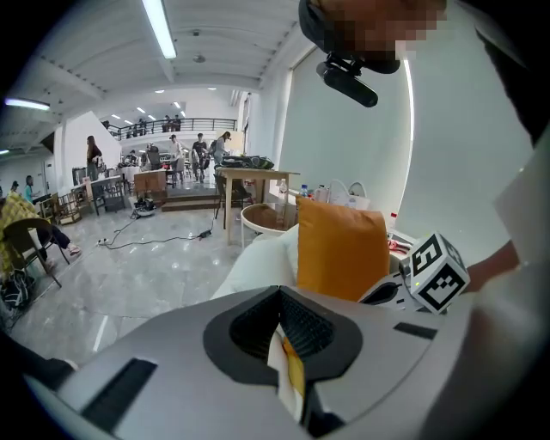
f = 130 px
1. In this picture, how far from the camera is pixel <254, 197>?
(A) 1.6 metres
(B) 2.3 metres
B
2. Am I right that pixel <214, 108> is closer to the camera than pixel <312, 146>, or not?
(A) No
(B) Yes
A
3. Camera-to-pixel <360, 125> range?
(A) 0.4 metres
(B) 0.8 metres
B
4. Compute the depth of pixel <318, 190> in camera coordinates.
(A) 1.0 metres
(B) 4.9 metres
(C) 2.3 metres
A
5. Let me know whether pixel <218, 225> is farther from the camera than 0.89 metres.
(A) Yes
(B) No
A
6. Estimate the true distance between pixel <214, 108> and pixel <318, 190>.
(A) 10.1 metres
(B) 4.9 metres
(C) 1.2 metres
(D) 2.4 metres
B
